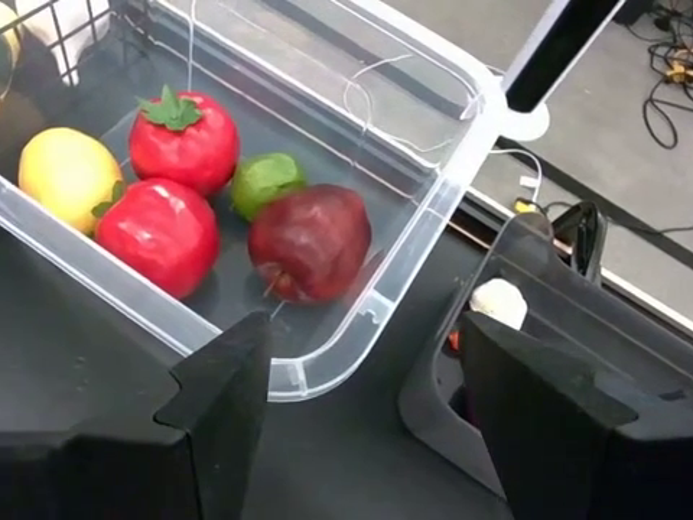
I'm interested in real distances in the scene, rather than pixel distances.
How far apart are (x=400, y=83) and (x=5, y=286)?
0.263m

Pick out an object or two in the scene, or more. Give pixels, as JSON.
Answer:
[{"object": "white garlic", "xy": [497, 305]}, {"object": "clear bin", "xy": [350, 332]}, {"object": "dark tray", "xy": [595, 363]}]

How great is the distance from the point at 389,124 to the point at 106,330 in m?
0.209

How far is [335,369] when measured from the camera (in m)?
0.151

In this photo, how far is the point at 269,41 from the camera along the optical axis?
10.83 inches

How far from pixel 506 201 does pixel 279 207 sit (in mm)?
1391

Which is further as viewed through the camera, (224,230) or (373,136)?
(373,136)

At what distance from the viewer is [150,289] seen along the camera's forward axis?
14.9 cm

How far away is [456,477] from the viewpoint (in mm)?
289

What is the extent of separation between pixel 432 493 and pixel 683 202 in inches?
74.81

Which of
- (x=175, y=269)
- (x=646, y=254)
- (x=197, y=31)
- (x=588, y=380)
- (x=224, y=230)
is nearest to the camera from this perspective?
(x=588, y=380)

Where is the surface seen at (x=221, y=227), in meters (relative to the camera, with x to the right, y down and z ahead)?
(-0.086, -0.023, 0.324)

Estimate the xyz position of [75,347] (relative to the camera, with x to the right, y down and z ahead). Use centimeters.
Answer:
(-16.0, 5.2, 27.3)

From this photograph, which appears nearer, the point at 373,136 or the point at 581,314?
the point at 581,314

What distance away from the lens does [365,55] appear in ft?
0.810

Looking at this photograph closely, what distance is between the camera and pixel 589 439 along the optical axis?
64 mm

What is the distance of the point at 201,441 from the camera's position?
6.3cm

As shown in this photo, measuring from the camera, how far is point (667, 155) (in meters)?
1.843
